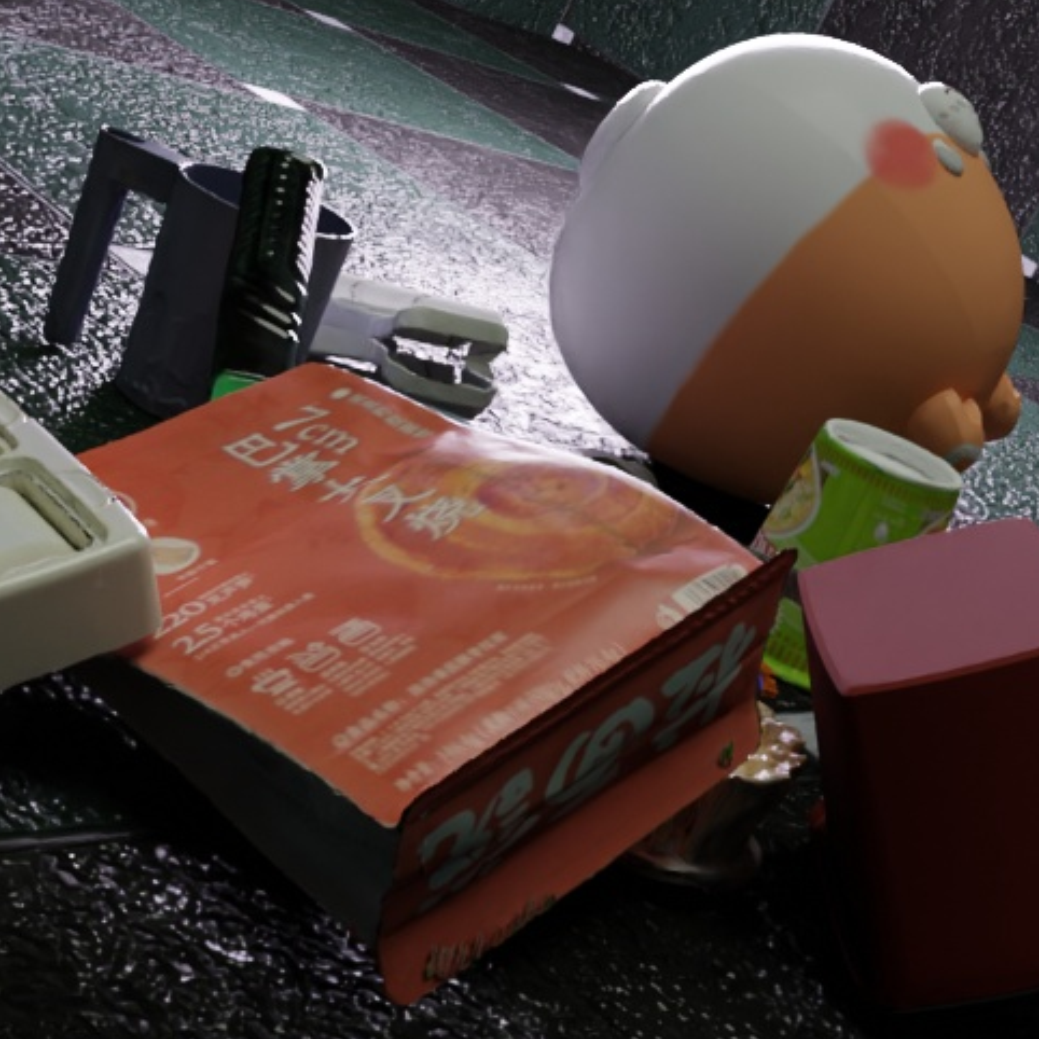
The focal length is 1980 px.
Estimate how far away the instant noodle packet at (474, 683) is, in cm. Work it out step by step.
Opposite edges: (189, 412), (627, 853)
Physical size ≈ 19.0 cm
Apparent size = √((627 − 189)² + (853 − 412)²) = 622 px
Distance from the camera = focal length × physical size ÷ apparent size = 1980 × 19.0 ÷ 622 = 60.5 cm
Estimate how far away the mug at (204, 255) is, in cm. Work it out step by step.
Opposite edges: (66, 245), (315, 332)
Physical size ≈ 12.0 cm
Apparent size = √((315 − 66)² + (332 − 245)²) = 264 px
Distance from the camera = focal length × physical size ÷ apparent size = 1980 × 12.0 ÷ 264 = 90.0 cm
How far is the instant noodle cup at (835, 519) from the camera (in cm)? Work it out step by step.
Opposite edges: (908, 440), (766, 671)
Physical size ≈ 12.5 cm
Apparent size = √((908 − 766)² + (671 − 440)²) = 271 px
Distance from the camera = focal length × physical size ÷ apparent size = 1980 × 12.5 ÷ 271 = 91.3 cm
